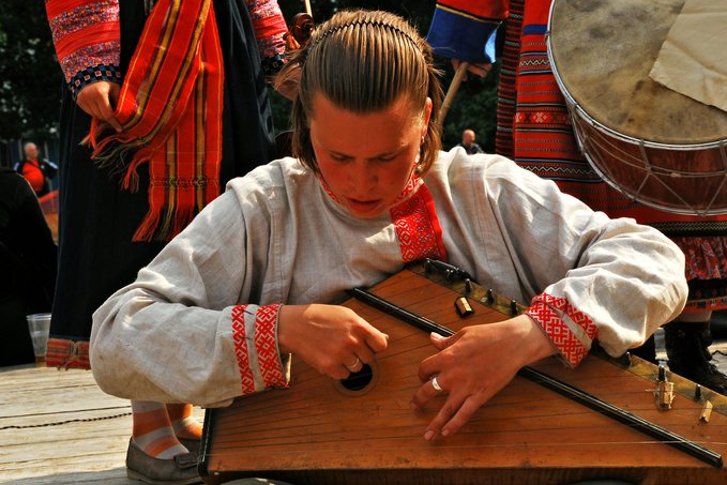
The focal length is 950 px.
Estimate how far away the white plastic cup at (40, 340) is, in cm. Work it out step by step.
Endpoints: (38, 313), (38, 362)
True span: about 23.5 cm
Span in the image = 362 - 313 = 49 px
Depth = focal length * true span / span in the image = 950 * 23.5 / 49 = 455.6 cm
